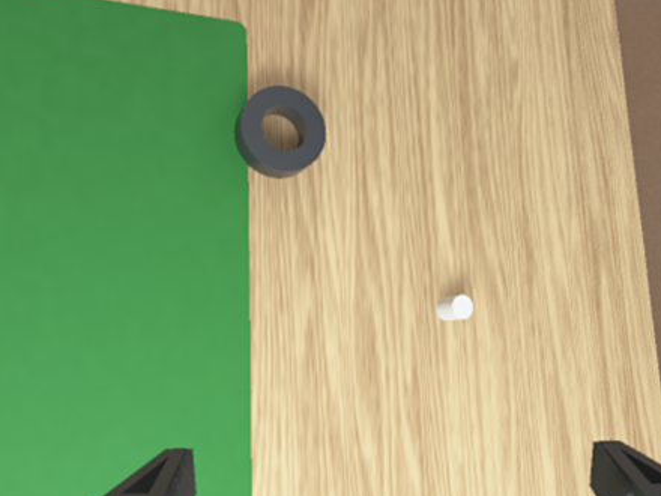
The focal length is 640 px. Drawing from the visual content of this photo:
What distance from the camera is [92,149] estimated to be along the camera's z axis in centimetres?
39.9

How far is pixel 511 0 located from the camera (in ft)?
1.805

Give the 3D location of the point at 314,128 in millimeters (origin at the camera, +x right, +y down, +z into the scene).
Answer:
(-11, -82, 437)

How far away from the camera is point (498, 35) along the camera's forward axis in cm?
53.8

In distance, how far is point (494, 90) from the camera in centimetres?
52.7

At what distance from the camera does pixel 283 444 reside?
417 millimetres

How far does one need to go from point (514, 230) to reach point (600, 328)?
112 mm

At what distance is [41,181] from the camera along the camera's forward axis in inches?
15.19

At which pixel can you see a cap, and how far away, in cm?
[454,308], 45.3 cm

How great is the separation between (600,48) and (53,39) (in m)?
0.462

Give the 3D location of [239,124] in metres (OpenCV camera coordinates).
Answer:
(-0.059, -0.082, 0.421)

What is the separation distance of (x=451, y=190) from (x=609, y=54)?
0.757 ft

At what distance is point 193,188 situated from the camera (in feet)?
1.375

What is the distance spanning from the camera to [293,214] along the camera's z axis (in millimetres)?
444
